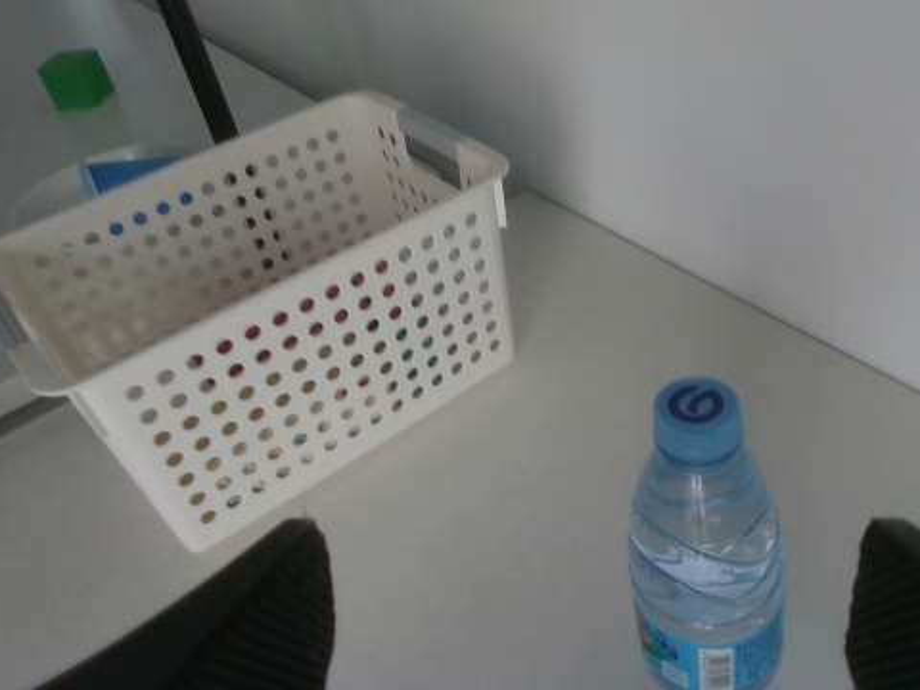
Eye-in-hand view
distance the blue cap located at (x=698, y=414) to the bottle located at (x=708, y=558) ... 6.1 cm
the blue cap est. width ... 3.0 cm
